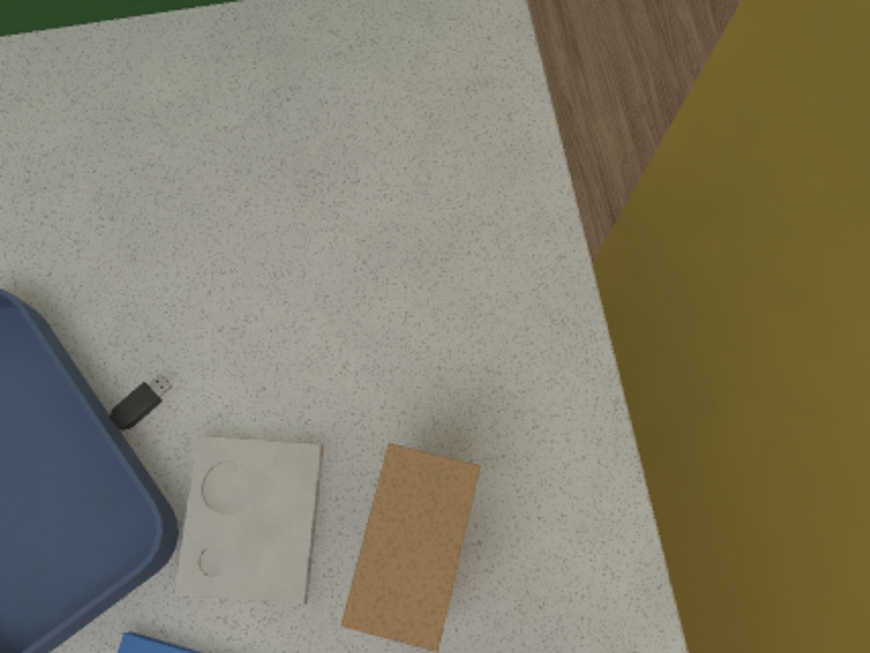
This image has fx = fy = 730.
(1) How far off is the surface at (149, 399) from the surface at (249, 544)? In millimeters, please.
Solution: 124
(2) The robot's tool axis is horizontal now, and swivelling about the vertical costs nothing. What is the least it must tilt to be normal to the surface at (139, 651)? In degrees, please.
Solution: 89
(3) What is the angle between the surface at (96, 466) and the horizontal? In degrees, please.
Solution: 0
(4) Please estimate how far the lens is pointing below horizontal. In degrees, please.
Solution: 71
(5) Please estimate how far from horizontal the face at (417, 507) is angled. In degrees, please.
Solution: 0
